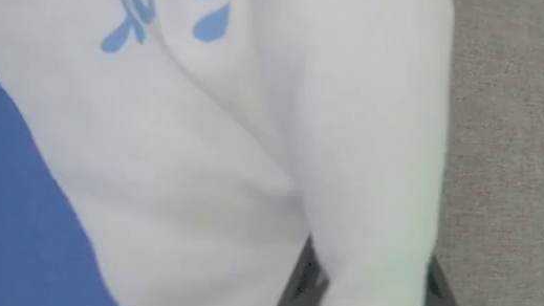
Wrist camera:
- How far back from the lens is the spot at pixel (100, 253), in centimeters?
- 13.0 cm
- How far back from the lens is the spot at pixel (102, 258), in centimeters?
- 12.9 cm
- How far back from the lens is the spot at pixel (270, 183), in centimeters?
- 11.9 cm
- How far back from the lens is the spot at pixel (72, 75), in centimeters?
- 13.2 cm
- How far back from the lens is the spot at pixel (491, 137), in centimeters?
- 20.0 cm
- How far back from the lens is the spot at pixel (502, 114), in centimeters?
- 20.3 cm
